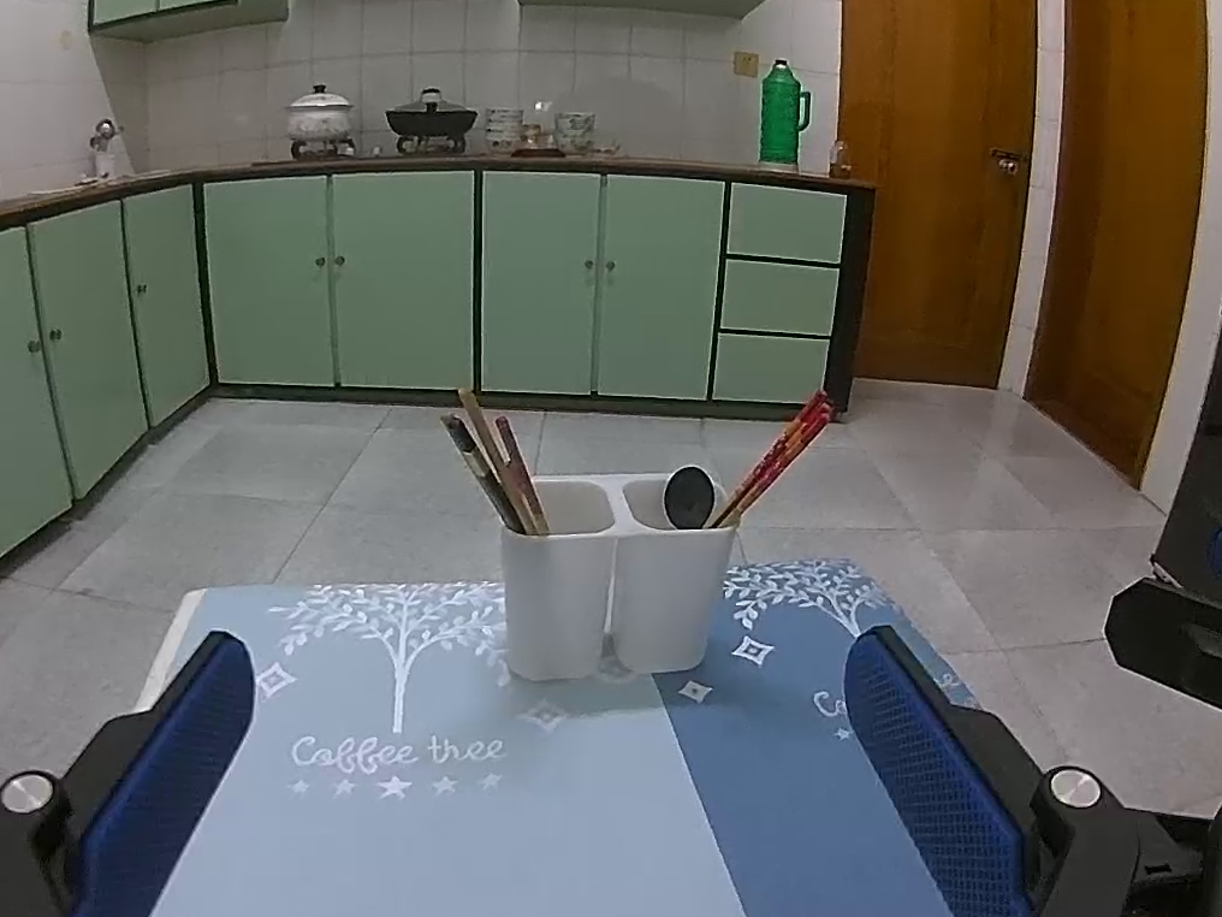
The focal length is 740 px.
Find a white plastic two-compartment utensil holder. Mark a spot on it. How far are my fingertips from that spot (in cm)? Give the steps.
Where the fingertips would meet: pixel (546, 611), depth ≈ 13.1 cm
White plastic two-compartment utensil holder: pixel (611, 568), depth ≈ 44.9 cm
Ahead = object depth - fingertip depth = 44.9 - 13.1 = 31.8 cm
Right of the fingertips ≈ 3.9 cm
Down from the fingertips ≈ 5.7 cm
Distance = √(ahead² + right² + down²) = √(31.8² + 3.9² + 5.7²) = 32.5 cm
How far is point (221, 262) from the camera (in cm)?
220.5
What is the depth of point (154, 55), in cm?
242.8
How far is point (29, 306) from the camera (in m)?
1.34
